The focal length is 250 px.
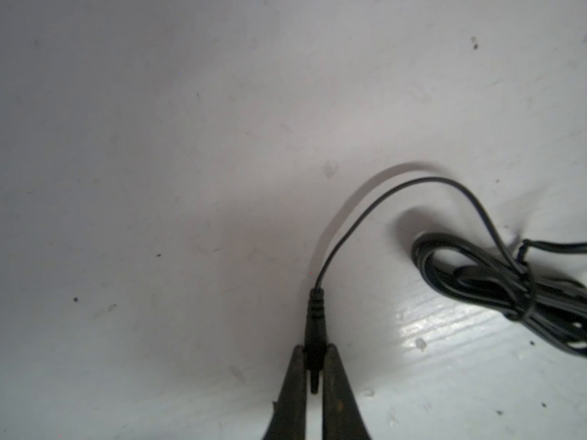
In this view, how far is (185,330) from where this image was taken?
105 millimetres

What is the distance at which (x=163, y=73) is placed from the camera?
0.305ft

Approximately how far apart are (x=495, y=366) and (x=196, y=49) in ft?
0.498

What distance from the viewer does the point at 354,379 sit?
0.096m

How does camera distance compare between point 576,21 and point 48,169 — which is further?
point 48,169

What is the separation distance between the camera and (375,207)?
85mm

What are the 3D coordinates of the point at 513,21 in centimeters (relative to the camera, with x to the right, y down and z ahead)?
(6.9, -5.8, 7.0)

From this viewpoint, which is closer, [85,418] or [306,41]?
[306,41]

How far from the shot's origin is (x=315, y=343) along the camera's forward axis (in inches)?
3.57

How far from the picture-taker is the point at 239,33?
0.283 ft

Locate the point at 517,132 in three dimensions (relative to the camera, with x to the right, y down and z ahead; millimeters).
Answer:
(73, -27, 74)

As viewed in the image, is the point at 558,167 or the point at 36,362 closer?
the point at 558,167

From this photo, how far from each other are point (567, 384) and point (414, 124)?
0.103 meters

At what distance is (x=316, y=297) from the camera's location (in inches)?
3.60

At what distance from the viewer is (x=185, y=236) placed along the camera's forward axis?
100 millimetres

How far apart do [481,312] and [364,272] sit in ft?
0.143

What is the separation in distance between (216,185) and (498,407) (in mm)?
130
